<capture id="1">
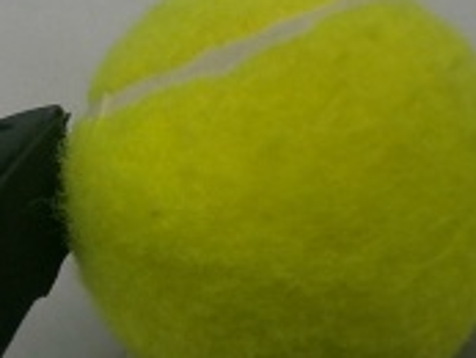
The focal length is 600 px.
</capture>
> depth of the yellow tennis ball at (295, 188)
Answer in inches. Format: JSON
{"estimate_in": 2.5}
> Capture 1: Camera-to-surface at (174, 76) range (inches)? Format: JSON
{"estimate_in": 2.8}
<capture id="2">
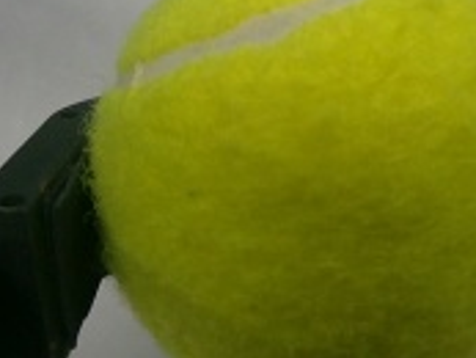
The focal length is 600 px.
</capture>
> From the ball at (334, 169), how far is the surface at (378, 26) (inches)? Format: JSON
{"estimate_in": 0.6}
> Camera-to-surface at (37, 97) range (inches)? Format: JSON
{"estimate_in": 8.0}
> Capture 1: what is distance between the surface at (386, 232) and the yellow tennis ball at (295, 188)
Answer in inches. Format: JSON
{"estimate_in": 0.4}
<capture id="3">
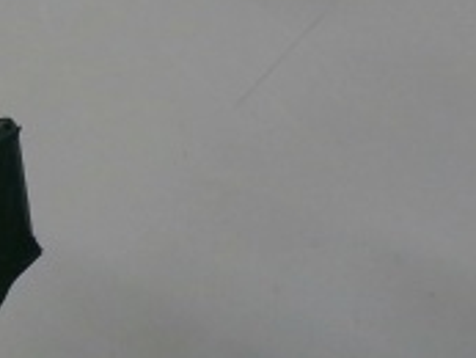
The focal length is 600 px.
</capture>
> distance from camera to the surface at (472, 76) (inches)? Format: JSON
{"estimate_in": 9.0}
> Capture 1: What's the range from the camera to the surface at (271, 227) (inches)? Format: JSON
{"estimate_in": 2.5}
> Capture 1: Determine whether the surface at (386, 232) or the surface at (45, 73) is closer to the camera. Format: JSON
{"estimate": "surface at (386, 232)"}
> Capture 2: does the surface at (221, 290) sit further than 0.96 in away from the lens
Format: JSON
{"estimate": true}
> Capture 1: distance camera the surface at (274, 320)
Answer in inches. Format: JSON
{"estimate_in": 2.6}
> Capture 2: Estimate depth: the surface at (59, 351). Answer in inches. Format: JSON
{"estimate_in": 2.9}
